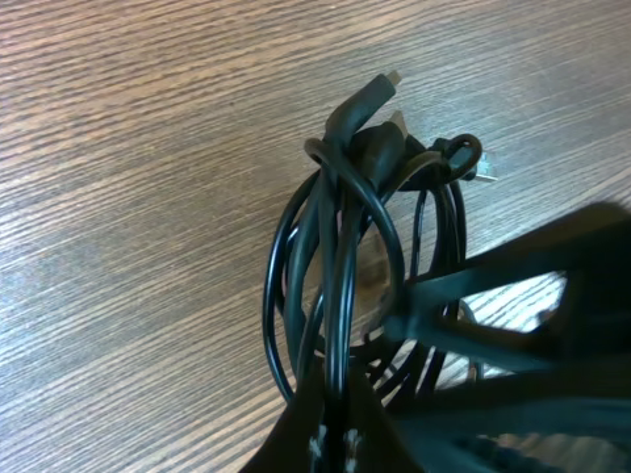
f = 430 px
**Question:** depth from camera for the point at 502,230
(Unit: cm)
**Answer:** Roughly 23.0cm.

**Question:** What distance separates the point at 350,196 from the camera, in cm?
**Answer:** Roughly 11.4cm.

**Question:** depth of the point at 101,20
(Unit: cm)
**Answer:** Roughly 16.8cm.

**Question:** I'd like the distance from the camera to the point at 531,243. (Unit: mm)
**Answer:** Roughly 120mm.

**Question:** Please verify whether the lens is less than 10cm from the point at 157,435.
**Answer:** No.

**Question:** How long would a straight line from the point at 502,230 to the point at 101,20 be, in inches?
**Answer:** Roughly 8.3in.

